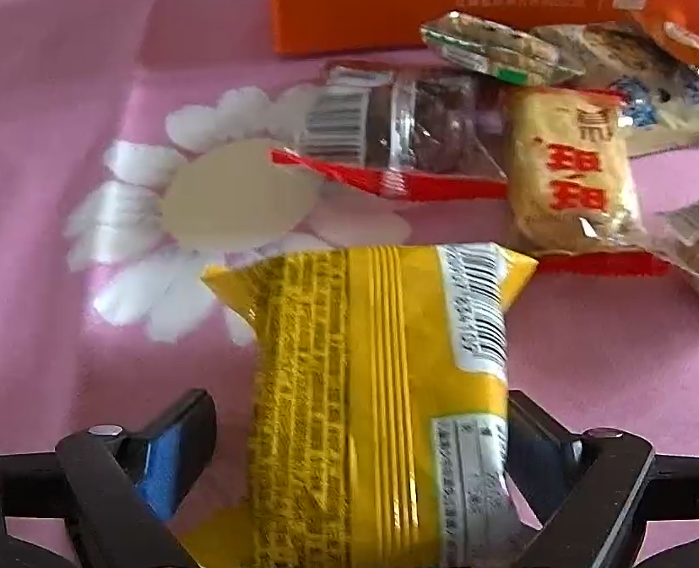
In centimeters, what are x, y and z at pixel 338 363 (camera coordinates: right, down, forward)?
(-0.2, 1.6, 12.9)

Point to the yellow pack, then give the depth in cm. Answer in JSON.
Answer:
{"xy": [381, 400], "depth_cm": 12.3}

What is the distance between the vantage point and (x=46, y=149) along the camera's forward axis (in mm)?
256

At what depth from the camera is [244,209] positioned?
0.225 meters

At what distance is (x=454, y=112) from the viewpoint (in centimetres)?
21.8

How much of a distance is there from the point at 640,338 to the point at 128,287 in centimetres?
16.6

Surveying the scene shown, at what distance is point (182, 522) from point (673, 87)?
0.264 meters

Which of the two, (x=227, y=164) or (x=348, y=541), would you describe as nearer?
(x=348, y=541)

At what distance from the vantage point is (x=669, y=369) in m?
0.176

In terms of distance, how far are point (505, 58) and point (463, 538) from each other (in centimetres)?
19.0

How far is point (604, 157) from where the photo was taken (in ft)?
0.670

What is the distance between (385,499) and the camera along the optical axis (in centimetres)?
11.3

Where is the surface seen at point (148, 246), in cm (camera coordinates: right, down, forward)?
(-7.1, -1.3, 21.5)

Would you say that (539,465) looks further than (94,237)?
No

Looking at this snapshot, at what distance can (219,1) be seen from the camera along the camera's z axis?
1.141 feet

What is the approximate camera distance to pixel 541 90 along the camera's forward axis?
233mm

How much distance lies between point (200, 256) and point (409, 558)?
0.134 meters

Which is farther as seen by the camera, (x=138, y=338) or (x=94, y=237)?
(x=94, y=237)
